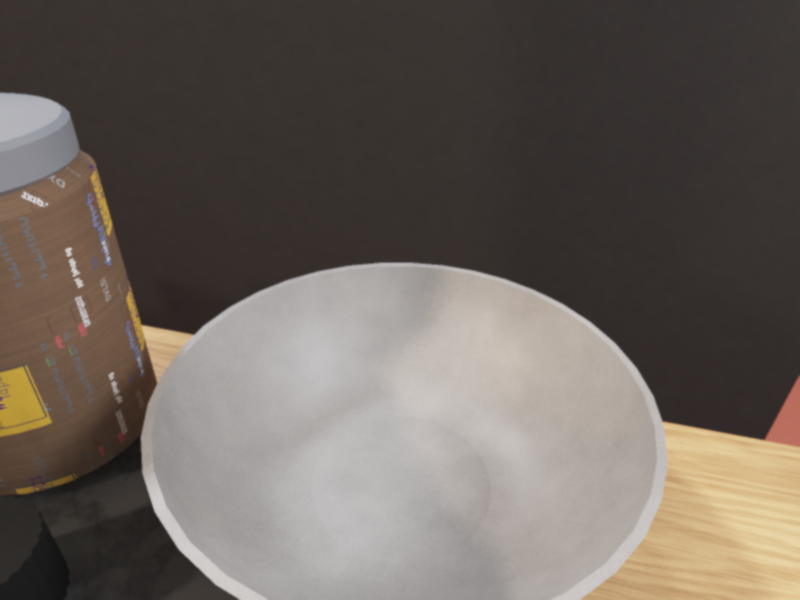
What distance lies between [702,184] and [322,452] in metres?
0.455

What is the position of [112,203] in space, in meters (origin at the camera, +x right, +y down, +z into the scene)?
(-0.359, -0.120, 0.708)

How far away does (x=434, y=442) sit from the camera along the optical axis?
0.241m

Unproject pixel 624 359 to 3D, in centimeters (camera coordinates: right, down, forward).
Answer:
(8.3, 2.2, 21.1)

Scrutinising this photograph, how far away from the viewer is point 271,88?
57.6cm

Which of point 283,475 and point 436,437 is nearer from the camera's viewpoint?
point 283,475

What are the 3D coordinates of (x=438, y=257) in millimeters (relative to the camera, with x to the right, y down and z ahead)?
(43, -47, 632)

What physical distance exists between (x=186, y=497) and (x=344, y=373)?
0.099 meters

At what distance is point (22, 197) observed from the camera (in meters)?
0.172

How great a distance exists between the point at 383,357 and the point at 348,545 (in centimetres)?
9.0

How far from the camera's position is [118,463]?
0.234m

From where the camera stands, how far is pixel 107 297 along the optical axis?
8.17 inches

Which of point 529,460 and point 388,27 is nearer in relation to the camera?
point 529,460

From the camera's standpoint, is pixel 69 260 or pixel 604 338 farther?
pixel 604 338

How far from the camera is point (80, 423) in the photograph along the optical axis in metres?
0.211

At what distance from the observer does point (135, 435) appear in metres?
0.236

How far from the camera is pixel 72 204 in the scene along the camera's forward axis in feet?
0.606

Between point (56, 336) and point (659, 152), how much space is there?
19.71 inches

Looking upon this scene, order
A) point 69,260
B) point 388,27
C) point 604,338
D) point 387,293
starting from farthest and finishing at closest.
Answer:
point 388,27 → point 387,293 → point 604,338 → point 69,260

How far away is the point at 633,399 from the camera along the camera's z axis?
7.86 inches

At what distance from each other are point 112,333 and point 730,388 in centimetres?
63.6

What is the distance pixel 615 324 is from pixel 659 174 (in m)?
0.172

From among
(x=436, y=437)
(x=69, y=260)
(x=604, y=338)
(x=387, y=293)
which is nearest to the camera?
(x=69, y=260)
